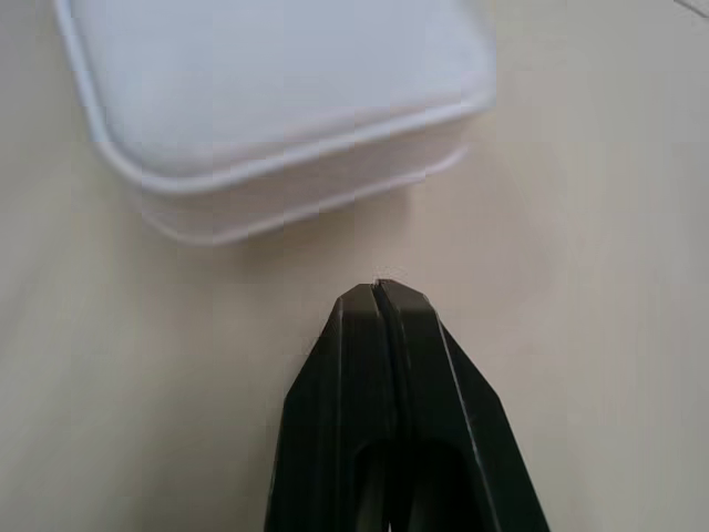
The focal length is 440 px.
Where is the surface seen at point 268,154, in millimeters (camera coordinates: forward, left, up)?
(73, 13, 19)

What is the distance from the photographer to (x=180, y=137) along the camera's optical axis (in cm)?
7.2

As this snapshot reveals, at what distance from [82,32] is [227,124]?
38 mm

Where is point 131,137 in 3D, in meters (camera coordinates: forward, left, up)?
(0.074, 0.037, 0.022)

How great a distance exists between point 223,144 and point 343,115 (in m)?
0.022

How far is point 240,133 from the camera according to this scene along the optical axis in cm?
7.3

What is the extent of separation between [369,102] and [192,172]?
3.3cm

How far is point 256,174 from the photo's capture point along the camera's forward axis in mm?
72

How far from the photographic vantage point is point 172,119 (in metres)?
0.073

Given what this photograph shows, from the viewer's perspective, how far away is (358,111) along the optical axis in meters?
0.078

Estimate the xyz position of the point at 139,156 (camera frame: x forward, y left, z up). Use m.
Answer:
(0.073, 0.035, 0.018)

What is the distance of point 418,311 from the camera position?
7.3cm

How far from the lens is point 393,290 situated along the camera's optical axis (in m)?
0.079

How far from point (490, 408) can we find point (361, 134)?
5.0 centimetres

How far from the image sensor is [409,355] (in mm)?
64

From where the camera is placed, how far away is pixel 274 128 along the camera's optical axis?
74 millimetres
